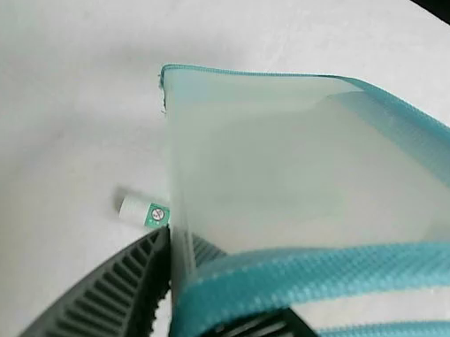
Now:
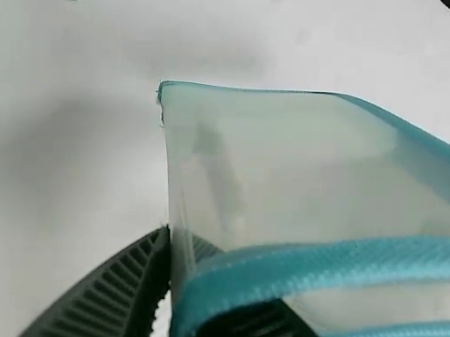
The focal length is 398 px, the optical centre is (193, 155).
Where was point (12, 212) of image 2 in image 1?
out of view
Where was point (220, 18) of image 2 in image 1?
[87, 3]
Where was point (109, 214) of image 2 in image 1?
[21, 231]
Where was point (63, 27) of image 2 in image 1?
out of view
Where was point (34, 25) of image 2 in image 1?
out of view
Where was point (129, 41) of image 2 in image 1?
out of view
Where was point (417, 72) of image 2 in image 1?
[294, 7]
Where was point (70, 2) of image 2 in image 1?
out of view
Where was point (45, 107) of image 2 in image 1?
out of view
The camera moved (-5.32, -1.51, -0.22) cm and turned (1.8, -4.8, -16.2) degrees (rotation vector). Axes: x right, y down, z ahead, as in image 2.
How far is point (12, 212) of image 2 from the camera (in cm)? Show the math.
Same point in image 1: out of view, so can't triangulate
Depth by eye ≈ 31.8 cm
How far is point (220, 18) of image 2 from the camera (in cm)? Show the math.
Same point in image 1: (87, 3)
Lens distortion: small
With the camera's turn undone = (87, 3) rotated by (-1.8, 4.8, 16.2) degrees = (166, 1)
Parallax in x = 166 − 220 = -54 px
Pixels from centre = 166 − 193 = -27 px
Depth = (focal length × move right − pixels from centre × move ahead) / parallax = (398 × (-5.32) − (-27) × (-0.22)) / (-54) = (-2117.36 − 5.94) / (-54) = -2123.3 / (-54) = 39.3 cm
